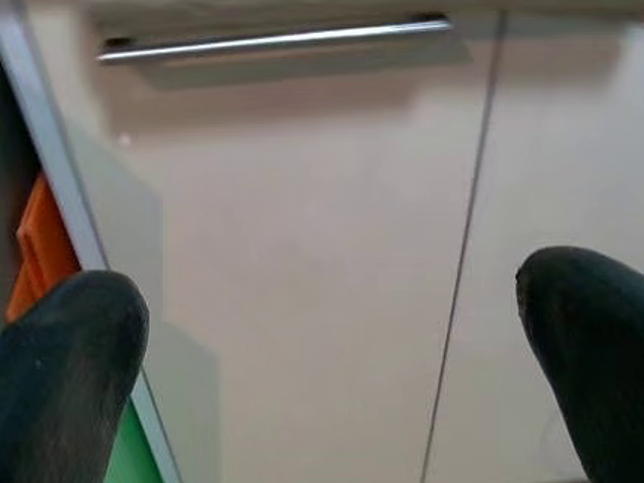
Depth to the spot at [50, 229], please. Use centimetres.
42.6 centimetres
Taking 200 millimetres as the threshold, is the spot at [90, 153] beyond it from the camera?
yes
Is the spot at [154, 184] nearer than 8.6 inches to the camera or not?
no
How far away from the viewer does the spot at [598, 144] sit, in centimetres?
44.7 centimetres
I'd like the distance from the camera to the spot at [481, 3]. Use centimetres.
33.3 centimetres
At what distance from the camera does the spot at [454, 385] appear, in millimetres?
646 millimetres
